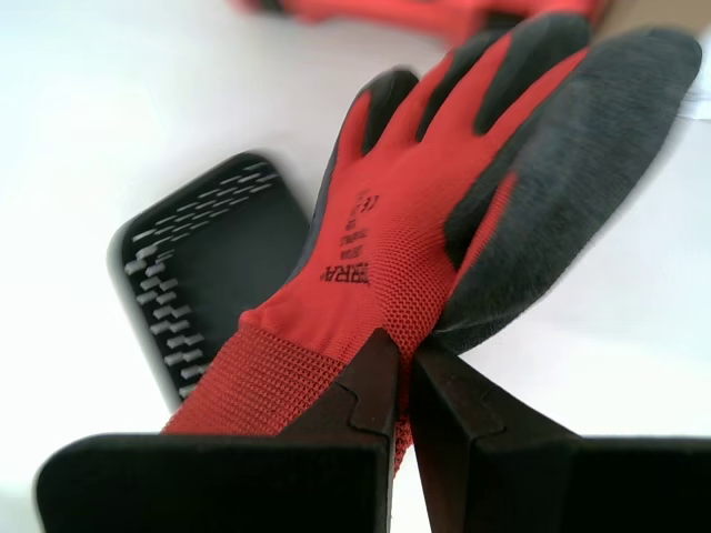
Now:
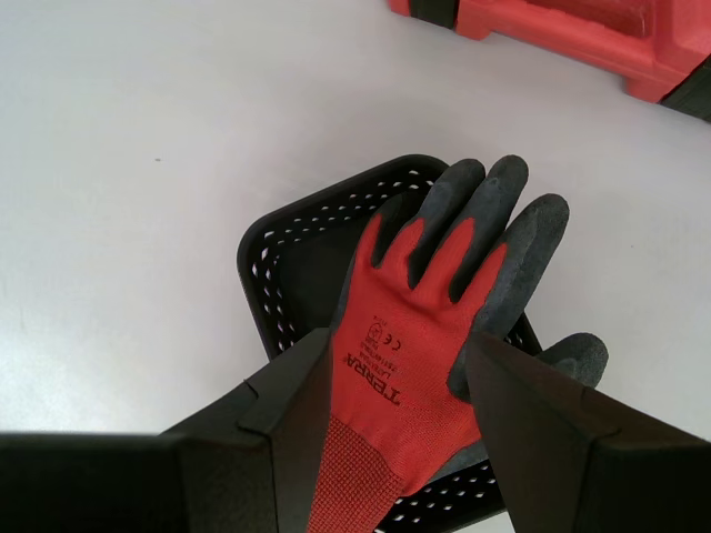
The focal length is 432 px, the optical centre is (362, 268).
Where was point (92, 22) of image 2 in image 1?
out of view
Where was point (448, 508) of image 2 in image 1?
hidden
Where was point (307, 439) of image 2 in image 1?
on the gripper
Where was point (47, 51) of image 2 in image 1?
out of view
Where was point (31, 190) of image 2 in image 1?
out of view
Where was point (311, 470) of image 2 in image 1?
on the gripper
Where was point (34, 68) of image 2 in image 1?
out of view
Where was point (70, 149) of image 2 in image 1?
out of view
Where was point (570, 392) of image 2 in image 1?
on the gripper
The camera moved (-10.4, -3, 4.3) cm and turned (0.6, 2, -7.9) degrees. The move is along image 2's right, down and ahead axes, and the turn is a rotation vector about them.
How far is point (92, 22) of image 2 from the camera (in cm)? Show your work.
Same point in image 1: out of view, so can't triangulate
Depth ≈ 34.9 cm
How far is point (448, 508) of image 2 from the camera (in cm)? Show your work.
Same point in image 1: hidden, so can't triangulate
Depth ≈ 23.2 cm
